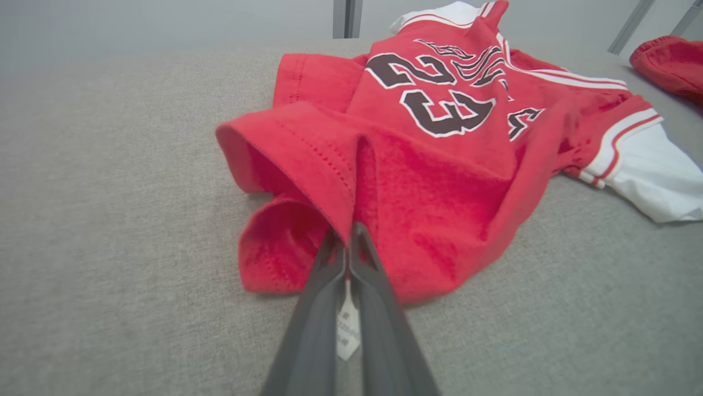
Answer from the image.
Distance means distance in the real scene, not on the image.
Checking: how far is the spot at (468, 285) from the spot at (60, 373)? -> about 175 mm
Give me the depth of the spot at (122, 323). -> about 106 mm
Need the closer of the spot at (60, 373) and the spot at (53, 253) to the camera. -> the spot at (60, 373)
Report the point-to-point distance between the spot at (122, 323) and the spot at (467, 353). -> about 146 mm
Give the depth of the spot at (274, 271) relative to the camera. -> about 116 mm
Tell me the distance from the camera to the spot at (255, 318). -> about 114 mm
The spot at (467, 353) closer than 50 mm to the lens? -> no
